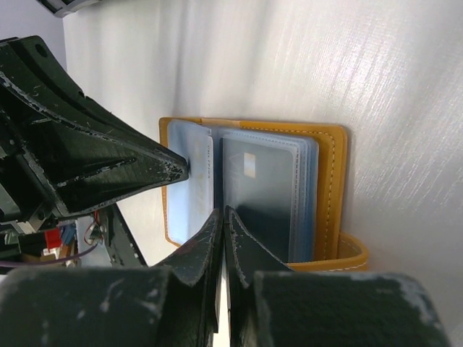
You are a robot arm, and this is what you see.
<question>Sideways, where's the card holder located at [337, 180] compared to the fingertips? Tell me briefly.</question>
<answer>From here, 4.4 centimeters right.</answer>
